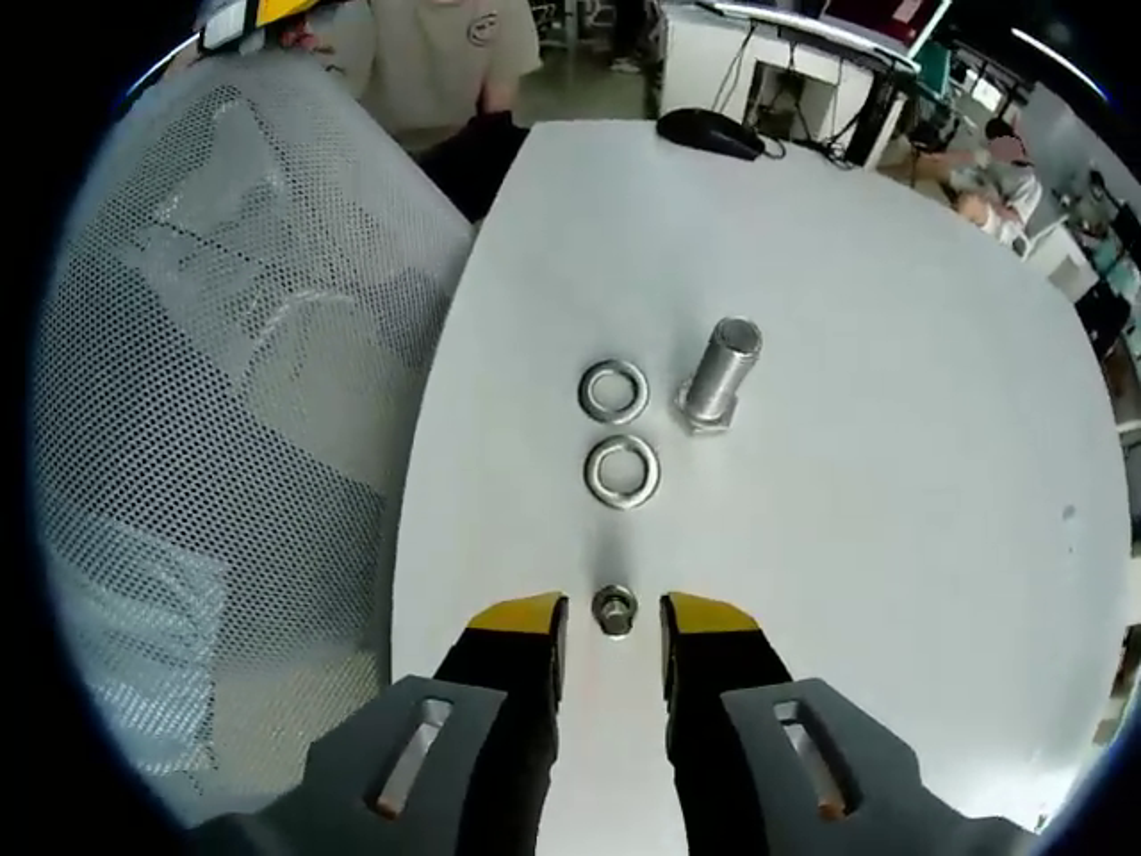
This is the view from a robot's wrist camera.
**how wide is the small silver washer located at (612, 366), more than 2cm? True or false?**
True.

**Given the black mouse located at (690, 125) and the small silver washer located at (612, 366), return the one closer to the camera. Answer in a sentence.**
Between the black mouse located at (690, 125) and the small silver washer located at (612, 366), the one closer to the camera is the small silver washer.

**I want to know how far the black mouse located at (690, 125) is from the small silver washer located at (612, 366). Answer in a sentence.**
The direct distance between the black mouse located at (690, 125) and the small silver washer located at (612, 366) works out to 29.0cm.

